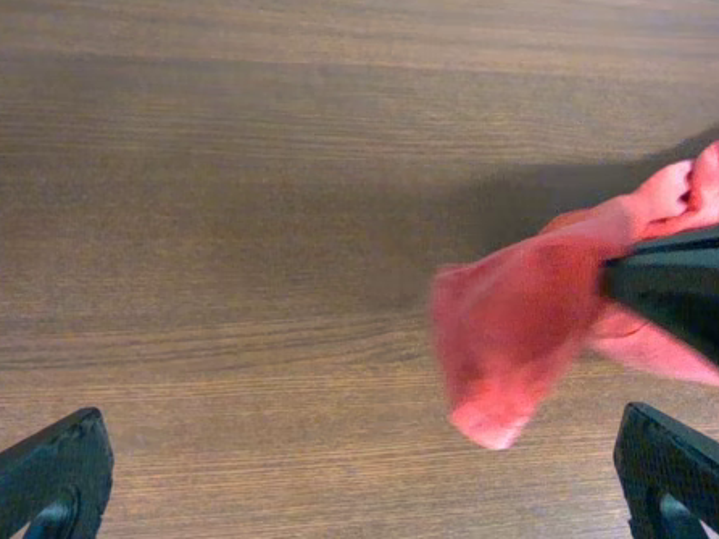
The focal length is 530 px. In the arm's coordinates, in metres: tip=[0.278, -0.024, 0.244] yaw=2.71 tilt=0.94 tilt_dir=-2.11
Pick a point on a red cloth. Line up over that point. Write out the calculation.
Red cloth: pixel (521, 312)
Going straight down, the gripper lands at: (301, 493)
Offset right in the image ≈ 0.067 m
Offset up in the image ≈ 0.053 m
Image right, in the arm's axes = (cos(yaw), sin(yaw)) = (cos(2.71), sin(2.71)) = (-0.908, 0.418)
Image up, in the arm's axes = (-sin(yaw), cos(yaw)) = (-0.418, -0.908)
Move = offset right × image right + offset up × image up = 0.067 × (-0.908, 0.418) + 0.053 × (-0.418, -0.908) = (-0.083, -0.020) m
Target = tip + move = (0.278, -0.024) + (-0.083, -0.020) = (0.195, -0.044) m
Distance to move = √((-0.083)² + (-0.020)²) = 0.085 m
Lined up to begin with (within 0.02 m)? 0.085 ≥ 0.02, so no
